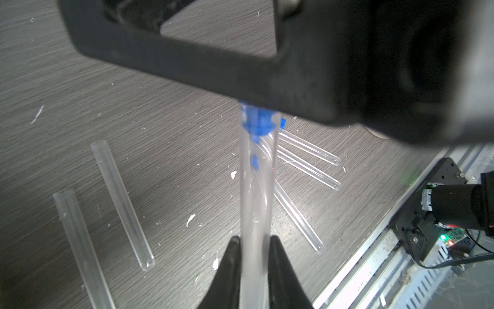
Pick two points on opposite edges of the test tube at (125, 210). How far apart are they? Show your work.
Actual size ≈ 15.5 cm
Opposite edges: (97, 141), (149, 269)
Size in the image = √((149 - 97)² + (269 - 141)²) = 138 px
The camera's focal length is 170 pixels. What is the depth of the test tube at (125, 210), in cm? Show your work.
Distance from the camera = focal length · actual size / size in the image = 170 · 15.5 / 138 = 19.1 cm
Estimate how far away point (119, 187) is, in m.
0.20
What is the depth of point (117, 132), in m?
0.22
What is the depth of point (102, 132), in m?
0.21
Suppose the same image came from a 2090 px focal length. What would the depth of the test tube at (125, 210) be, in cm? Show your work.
Distance from the camera = focal length · actual size / size in the image = 2090 · 15.5 / 138 = 234.7 cm
